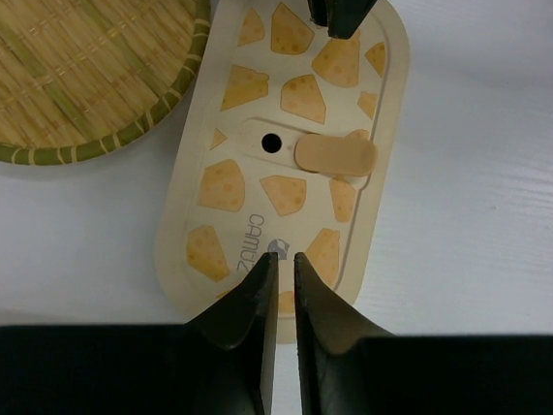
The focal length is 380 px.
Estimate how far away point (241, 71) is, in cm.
18.3
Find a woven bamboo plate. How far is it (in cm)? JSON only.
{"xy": [78, 65], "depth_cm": 21.2}
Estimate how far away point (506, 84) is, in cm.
25.8
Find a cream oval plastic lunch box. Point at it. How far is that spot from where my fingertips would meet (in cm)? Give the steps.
Where the fingertips would meet: at (283, 262), depth ≈ 14.9 cm
Cream oval plastic lunch box: at (279, 82), depth ≈ 18.6 cm
Forward = object depth - fingertip depth = 18.6 - 14.9 = 3.7 cm
Right of the fingertips ≈ -0.2 cm
Down from the fingertips ≈ -8.3 cm
Straight-line distance = sqrt(forward^2 + right^2 + down^2) = sqrt(3.7^2 + (-0.2)^2 + (-8.3)^2) = 9.1 cm
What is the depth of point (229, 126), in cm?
18.2
